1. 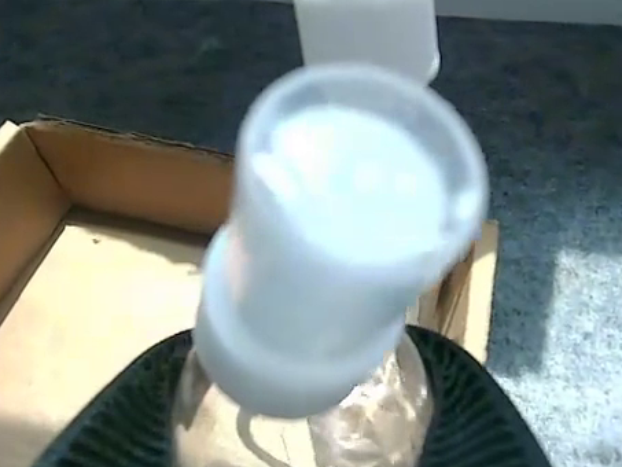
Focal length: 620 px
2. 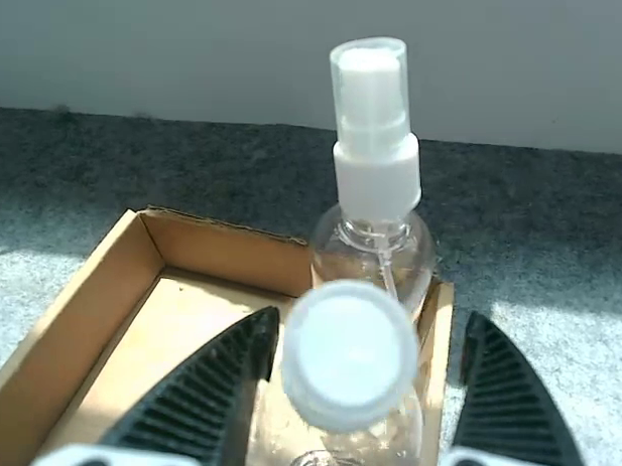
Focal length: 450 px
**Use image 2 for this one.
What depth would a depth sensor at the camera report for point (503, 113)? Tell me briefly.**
Somewhere near 0.291 m.

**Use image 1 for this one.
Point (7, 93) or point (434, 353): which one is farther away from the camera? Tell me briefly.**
I'd go with point (7, 93).

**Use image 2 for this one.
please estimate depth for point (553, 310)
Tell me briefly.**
0.224 m, roughly.

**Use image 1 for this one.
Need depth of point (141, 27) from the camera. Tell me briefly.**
That's 0.288 m.

